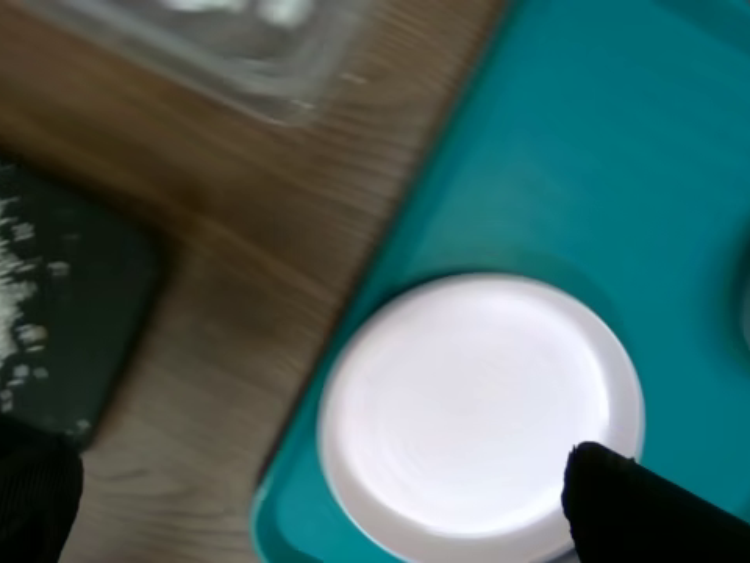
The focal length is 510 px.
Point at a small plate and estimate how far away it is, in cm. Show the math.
Position in the image: (485, 376)
Opposite edges: (321, 419), (642, 419)
Size in the image = 642 - 321 = 321 px
True size ≈ 19.5 cm
Distance = focal length × true size / size in the image = 510 × 19.5 / 321 = 31.0 cm
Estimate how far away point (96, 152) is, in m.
0.287
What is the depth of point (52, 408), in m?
0.316
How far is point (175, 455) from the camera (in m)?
0.325
